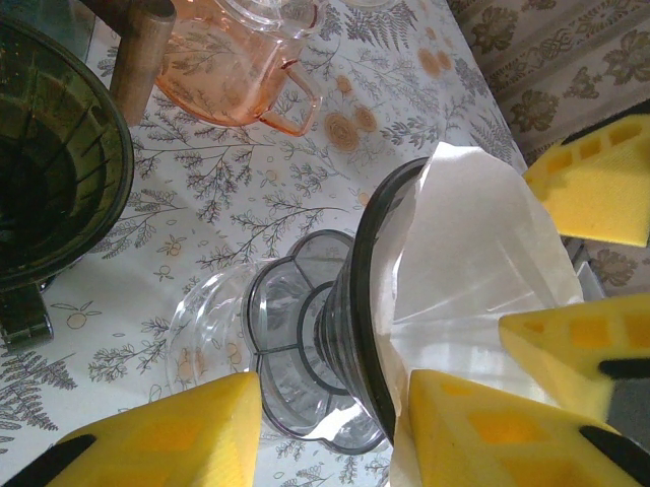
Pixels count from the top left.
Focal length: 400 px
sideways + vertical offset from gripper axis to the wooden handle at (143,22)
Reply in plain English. Depth aside, aligning with the wooden handle at (143,22) needs a move of 8.3 cm to the left and 8.4 cm up.
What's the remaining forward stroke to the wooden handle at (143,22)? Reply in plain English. The fingertips would draw level with the wooden handle at (143,22) after a forward move of 12.8 cm.
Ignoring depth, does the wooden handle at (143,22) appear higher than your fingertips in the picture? Yes.
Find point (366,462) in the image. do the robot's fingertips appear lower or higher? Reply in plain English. The robot's fingertips are higher in the image.
